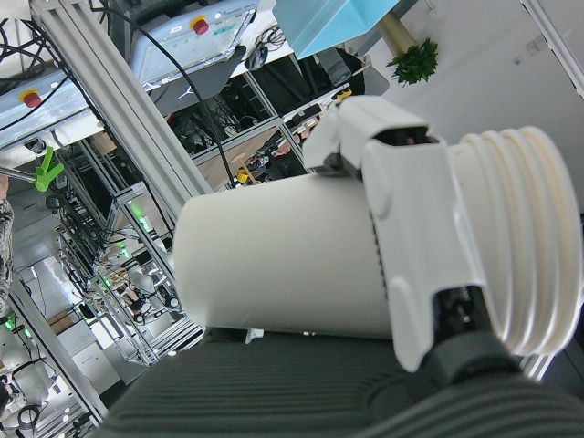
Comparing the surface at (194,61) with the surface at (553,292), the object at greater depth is the surface at (194,61).
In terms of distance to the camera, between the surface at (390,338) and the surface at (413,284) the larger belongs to the surface at (390,338).
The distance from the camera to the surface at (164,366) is 0.115 meters.
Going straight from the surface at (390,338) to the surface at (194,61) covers 0.988 meters.
